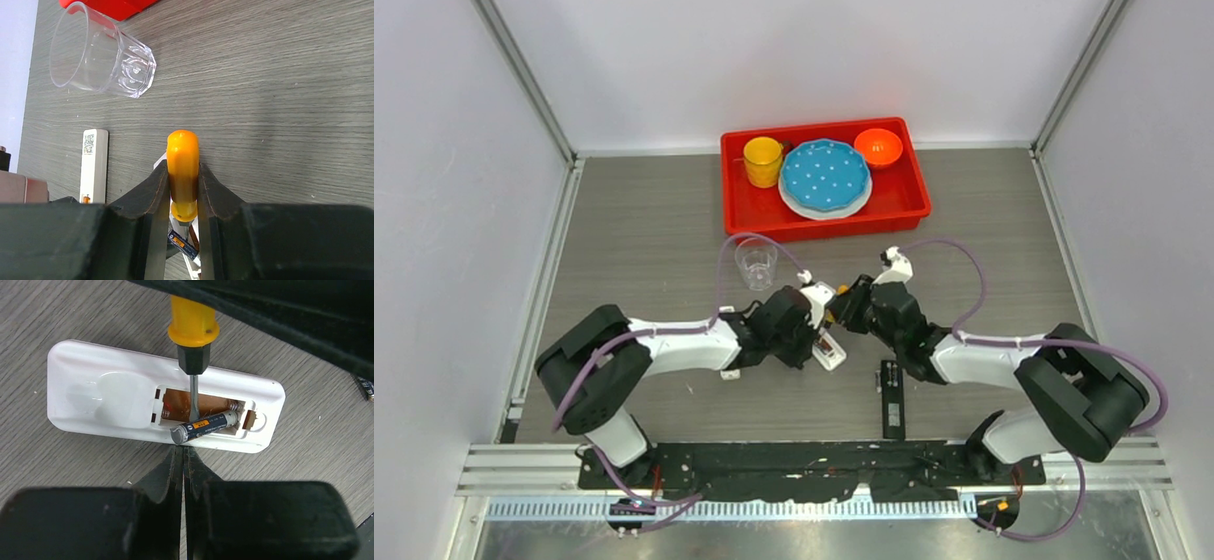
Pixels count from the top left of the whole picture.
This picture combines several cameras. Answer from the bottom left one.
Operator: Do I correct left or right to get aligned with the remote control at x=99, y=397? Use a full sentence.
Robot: The remote control at x=99, y=397 is positioned to the gripper's left.
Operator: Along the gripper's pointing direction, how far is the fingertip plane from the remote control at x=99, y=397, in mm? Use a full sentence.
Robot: The forward distance from the fingertips along the approach axis to the remote control at x=99, y=397 is 5 mm.
